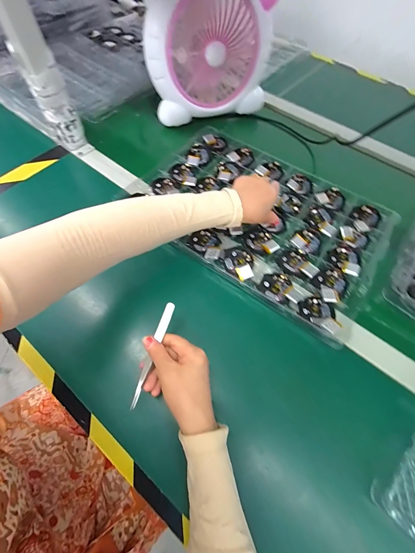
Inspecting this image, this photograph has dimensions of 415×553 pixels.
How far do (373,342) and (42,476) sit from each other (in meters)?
0.506

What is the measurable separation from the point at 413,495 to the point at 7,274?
47.6 cm

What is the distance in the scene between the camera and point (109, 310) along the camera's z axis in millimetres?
483

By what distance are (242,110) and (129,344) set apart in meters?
0.588

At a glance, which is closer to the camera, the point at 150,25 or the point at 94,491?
the point at 94,491

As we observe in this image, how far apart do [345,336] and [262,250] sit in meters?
0.176

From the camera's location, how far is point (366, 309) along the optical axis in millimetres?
446

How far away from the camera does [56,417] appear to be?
17.73 inches

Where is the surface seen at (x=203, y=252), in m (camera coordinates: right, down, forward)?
(-0.006, -0.040, 0.411)

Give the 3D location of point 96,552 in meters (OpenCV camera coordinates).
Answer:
(-0.148, 0.368, 0.336)

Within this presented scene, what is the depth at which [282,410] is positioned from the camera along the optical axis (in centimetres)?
43.7

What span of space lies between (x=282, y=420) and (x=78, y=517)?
0.326m

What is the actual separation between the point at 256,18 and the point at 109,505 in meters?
0.896

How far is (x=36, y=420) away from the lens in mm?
445

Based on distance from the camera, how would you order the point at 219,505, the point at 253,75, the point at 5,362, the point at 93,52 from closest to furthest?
the point at 219,505
the point at 253,75
the point at 93,52
the point at 5,362

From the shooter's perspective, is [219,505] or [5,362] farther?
[5,362]

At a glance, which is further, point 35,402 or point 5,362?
point 5,362

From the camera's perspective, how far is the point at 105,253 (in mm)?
281

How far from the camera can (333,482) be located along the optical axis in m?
0.347

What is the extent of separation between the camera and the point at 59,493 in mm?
347

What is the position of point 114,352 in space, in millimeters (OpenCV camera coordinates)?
(-174, 142, 470)

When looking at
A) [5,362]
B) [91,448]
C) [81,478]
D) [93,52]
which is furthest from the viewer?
[5,362]

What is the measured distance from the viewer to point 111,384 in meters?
0.449
